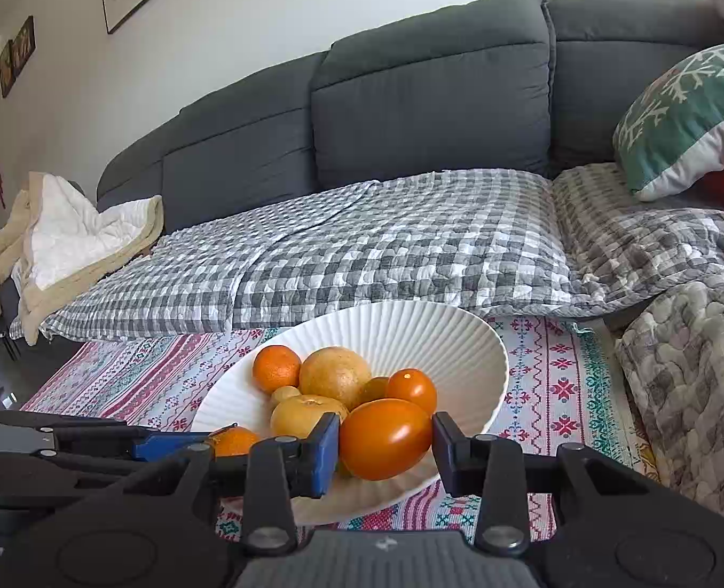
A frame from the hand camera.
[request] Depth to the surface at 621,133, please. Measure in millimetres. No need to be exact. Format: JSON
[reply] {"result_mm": 393}
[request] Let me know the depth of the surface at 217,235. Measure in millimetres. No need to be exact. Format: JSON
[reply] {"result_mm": 821}
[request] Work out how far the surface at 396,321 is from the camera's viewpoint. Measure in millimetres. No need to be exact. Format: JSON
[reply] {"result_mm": 318}
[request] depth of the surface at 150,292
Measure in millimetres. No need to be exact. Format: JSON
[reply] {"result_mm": 553}
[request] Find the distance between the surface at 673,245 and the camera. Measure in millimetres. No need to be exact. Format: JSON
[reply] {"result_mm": 233}
